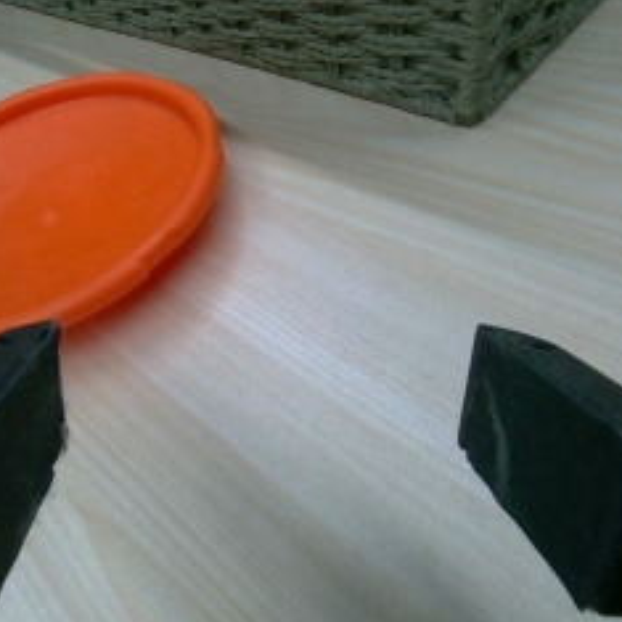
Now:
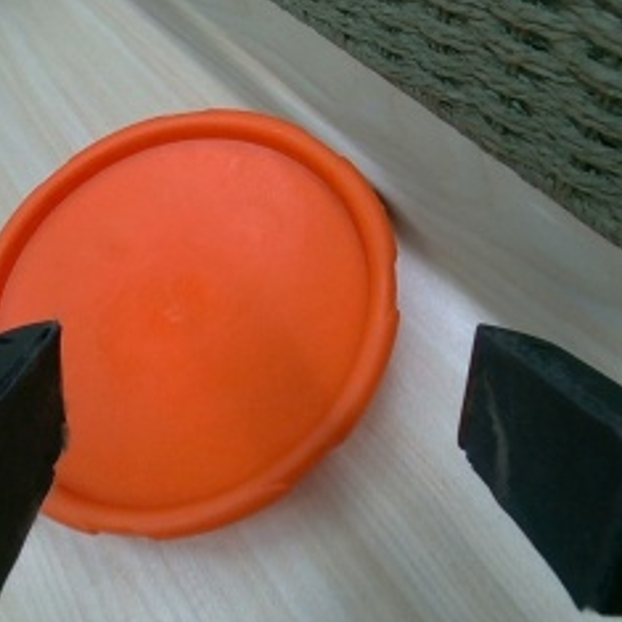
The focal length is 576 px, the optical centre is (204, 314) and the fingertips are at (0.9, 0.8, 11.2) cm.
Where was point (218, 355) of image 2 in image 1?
[87, 234]
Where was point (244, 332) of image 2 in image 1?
[109, 213]
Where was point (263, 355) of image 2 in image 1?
[124, 222]
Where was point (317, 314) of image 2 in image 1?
[163, 182]
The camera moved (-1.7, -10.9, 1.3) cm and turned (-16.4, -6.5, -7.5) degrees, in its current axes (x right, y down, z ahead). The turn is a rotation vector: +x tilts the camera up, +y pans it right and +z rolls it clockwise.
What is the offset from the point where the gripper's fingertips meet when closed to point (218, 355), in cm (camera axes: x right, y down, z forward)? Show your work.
Same point in image 1: (87, 234)
Lens distortion: small
Without the rotation = (87, 234) rotated by (16.4, 6.5, 7.5) degrees = (170, 45)
Shift in y = 45 − 355 = -310 px
Pixels from centre = 45 − 314 = -269 px
Depth = (focal length × move down − pixels from centre × move ahead) ÷ shift = (576 × (-10.9) − (-269) × 1.3) ÷ (-310) = (-6278.4 − (-349.7)) ÷ (-310) = -5928.7 ÷ (-310) = 19.1 cm
Right of the camera = (x − centre x) × depth ÷ focal length = (218 − 204) × 19.1 ÷ 576 = 0.5 cm
Down from the camera = (y − centre y) × depth ÷ focal length = (355 − 314) × 19.1 ÷ 576 = 1.4 cm
Offset = (right, down, depth) − fingertips = (0.5, 1.4, 19.1) − (0.9, 0.8, 11.2) = (-0.4, 0.6, 7.9) cm
Between the fingers? no
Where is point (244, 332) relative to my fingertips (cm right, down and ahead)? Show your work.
Same point in image 1: (109, 213)
Lens distortion: small
Without the rotation = (109, 213) rotated by (16.4, 6.5, 7.5) degrees = (196, 23)
Shift in y = 23 − 332 = -309 px
Pixels from centre = 23 − 314 = -291 px
Depth = (focal length × move down − pixels from centre × move ahead) ÷ shift = (576 × (-10.9) − (-291) × 1.3) ÷ (-309) = (-6278.4 − (-378.3)) ÷ (-309) = -5900.1 ÷ (-309) = 19.1 cm
Right of the camera = (x − centre x) × depth ÷ focal length = (244 − 204) × 19.1 ÷ 576 = 1.3 cm
Down from the camera = (y − centre y) × depth ÷ focal length = (332 − 314) × 19.1 ÷ 576 = 0.6 cm
Offset = (right, down, depth) − fingertips = (1.3, 0.6, 19.1) − (0.9, 0.8, 11.2) = (0.4, -0.2, 7.9) cm
Between the fingers? no
